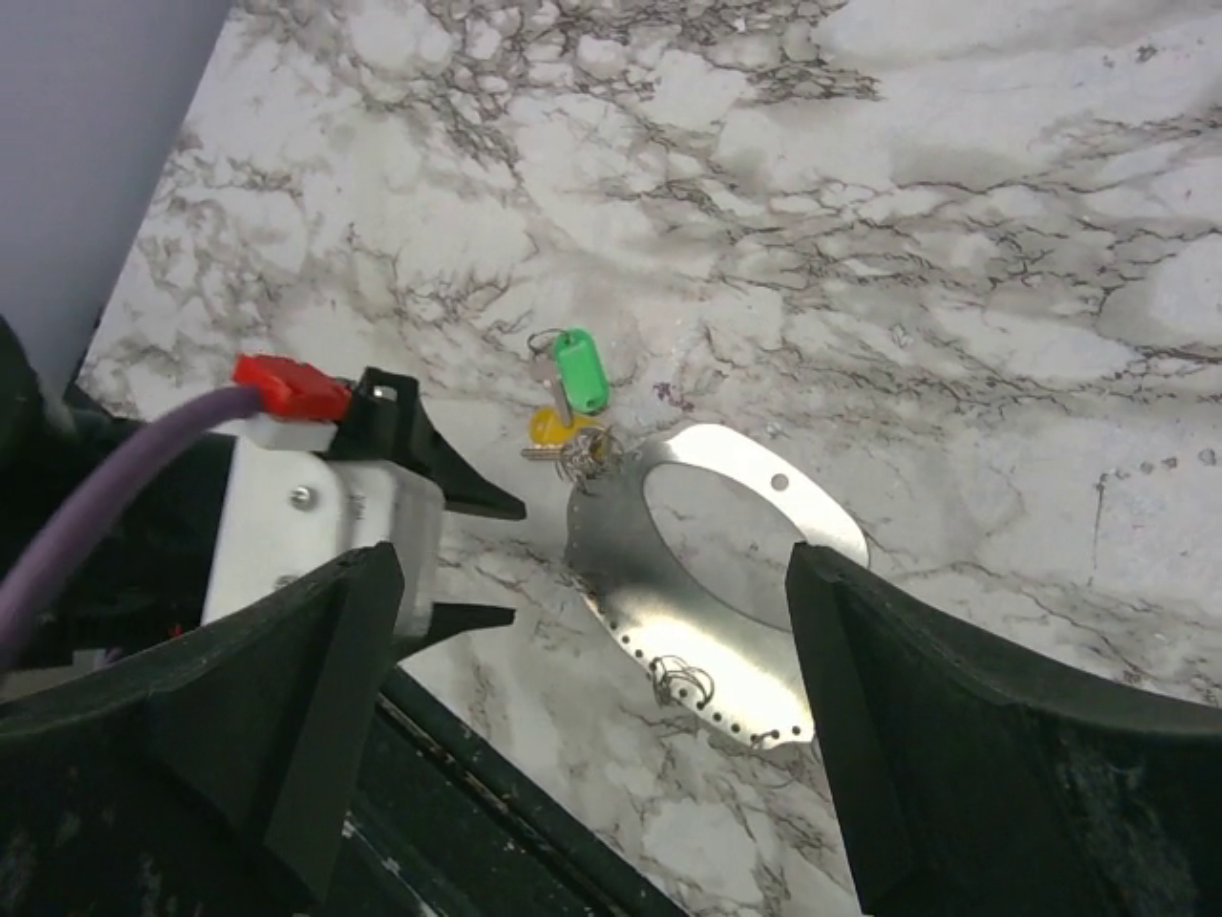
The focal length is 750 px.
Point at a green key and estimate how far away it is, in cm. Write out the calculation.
Position in the image: (575, 352)
Opposite edges: (567, 329), (594, 411)
Span in pixels = sqrt((594 - 567)^2 + (411 - 329)^2) = 86 px
Actual span: about 4.8 cm
Depth = focal length * actual span / span in pixels = 750 * 4.8 / 86 = 41.9 cm
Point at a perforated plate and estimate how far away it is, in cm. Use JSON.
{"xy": [715, 660], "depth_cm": 34.7}
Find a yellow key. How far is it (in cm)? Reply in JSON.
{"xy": [548, 430], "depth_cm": 40.6}
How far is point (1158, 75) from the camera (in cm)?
29.8
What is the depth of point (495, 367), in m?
0.430
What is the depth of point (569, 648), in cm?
38.4
